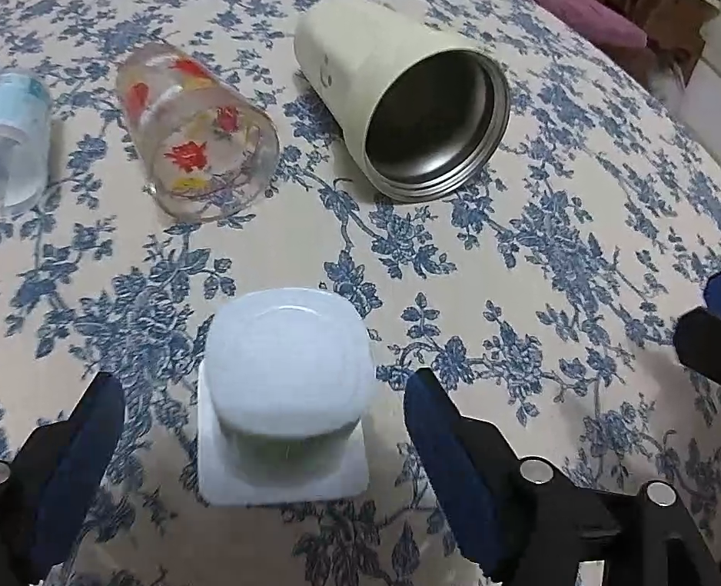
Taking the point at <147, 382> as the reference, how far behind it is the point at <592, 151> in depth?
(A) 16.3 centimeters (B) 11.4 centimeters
(A)
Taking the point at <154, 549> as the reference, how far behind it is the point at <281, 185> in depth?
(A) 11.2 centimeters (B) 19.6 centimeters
(A)
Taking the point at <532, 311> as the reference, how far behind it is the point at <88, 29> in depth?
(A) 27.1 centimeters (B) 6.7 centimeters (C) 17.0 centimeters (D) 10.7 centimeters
(D)
